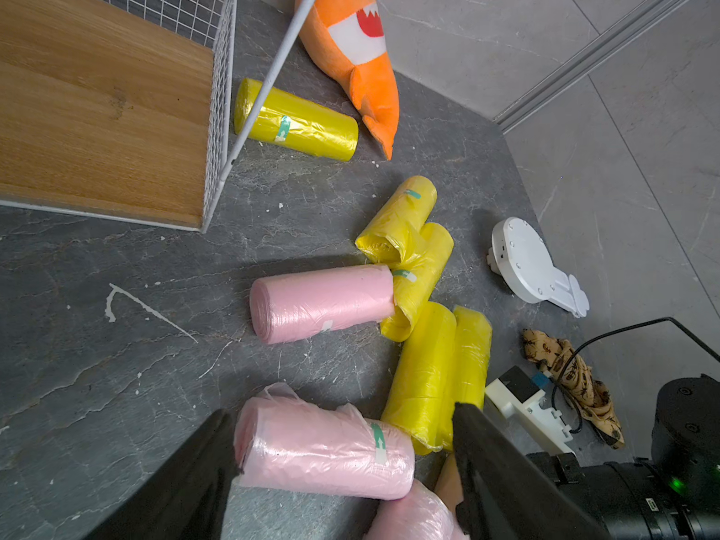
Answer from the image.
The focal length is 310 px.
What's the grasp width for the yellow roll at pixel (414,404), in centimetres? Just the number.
4.9
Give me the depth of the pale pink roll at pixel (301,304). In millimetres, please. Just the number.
240
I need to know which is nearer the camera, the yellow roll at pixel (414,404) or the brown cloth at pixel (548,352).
yellow roll
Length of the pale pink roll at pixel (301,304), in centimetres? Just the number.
13.1
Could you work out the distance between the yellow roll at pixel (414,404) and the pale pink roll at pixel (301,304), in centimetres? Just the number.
13.1
